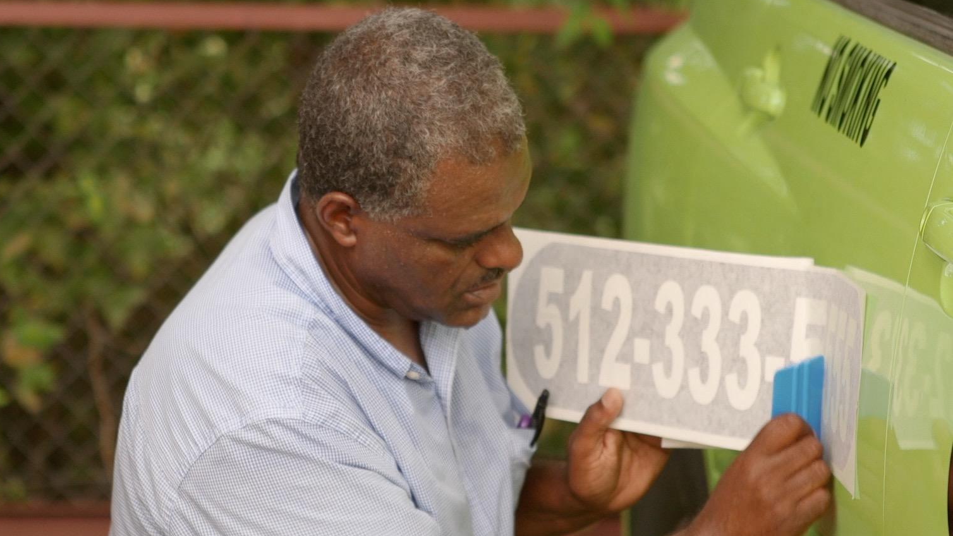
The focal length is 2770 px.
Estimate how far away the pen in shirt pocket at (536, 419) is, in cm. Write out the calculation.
Edge pixels: (547, 389), (530, 447)
Actual span ≈ 9.3 cm
Span in pixels = √((547 − 530)² + (447 − 389)²) = 60 px
Distance from the camera = focal length × actual span ÷ span in pixels = 2770 × 9.3 ÷ 60 = 429.4 cm
